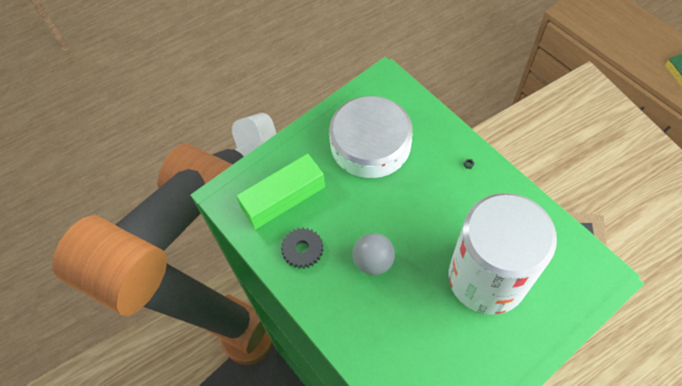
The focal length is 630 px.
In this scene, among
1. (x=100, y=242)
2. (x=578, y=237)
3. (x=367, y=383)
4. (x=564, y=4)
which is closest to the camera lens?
(x=367, y=383)

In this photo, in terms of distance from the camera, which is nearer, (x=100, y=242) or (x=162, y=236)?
(x=100, y=242)

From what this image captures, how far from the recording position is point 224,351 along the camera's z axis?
4.056 ft

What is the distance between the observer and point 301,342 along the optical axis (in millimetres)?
803

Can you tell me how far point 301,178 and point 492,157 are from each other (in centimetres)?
20.3

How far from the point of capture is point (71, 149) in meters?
2.27

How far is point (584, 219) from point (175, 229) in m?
0.87

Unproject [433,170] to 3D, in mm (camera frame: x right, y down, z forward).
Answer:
(97, -23, 653)

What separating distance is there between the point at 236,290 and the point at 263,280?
74.7 centimetres

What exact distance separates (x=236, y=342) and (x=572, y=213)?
719mm

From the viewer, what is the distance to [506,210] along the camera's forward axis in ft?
1.67

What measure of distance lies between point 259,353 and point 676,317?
0.84 m

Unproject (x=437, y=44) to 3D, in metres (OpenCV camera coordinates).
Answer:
(0.376, -0.576, 2.429)

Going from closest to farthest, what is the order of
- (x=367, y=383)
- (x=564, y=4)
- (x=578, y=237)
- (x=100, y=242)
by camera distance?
(x=367, y=383) → (x=578, y=237) → (x=100, y=242) → (x=564, y=4)

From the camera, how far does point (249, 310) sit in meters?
1.15

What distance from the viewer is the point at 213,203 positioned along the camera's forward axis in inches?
25.40

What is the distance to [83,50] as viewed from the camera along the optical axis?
97.73 inches

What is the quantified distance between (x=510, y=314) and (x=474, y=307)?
37 millimetres

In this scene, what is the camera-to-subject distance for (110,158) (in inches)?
88.46

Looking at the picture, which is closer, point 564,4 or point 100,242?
point 100,242

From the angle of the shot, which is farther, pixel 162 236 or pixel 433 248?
pixel 162 236

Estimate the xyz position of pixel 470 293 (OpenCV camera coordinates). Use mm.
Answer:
(114, 88, 549)

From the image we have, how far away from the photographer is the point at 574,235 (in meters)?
0.61
